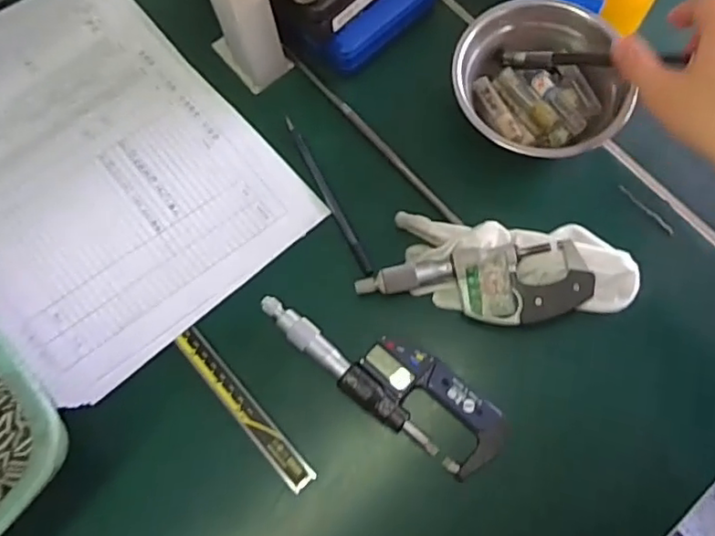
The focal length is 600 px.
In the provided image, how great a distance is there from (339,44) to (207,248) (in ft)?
0.591

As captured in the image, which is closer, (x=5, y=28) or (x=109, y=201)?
(x=109, y=201)

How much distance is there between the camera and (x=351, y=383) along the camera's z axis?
1.286ft

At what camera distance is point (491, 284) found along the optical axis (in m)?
0.402

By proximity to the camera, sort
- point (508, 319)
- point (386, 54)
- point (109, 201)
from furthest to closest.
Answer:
1. point (386, 54)
2. point (109, 201)
3. point (508, 319)

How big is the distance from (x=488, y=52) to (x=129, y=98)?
0.281 m

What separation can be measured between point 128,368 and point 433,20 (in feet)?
1.186

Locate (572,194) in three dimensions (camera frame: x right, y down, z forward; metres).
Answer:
(0.168, -0.058, 0.458)

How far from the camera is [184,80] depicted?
1.595ft

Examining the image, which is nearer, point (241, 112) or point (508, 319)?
point (508, 319)

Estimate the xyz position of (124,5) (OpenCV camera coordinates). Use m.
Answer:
(-0.186, -0.212, 0.509)

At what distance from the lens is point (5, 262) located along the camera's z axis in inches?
16.71

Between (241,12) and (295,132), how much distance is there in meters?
0.094

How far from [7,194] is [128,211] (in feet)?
0.285

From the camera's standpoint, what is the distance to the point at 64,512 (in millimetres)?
410

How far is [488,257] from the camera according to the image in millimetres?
403

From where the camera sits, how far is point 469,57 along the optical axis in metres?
0.435

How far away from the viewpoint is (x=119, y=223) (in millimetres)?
437

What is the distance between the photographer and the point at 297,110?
0.479 m

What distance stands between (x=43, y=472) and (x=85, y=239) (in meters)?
0.164

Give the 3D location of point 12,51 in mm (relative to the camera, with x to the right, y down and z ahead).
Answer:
(-267, -168, 499)

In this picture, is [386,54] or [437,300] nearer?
[437,300]

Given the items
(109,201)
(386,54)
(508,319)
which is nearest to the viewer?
(508,319)
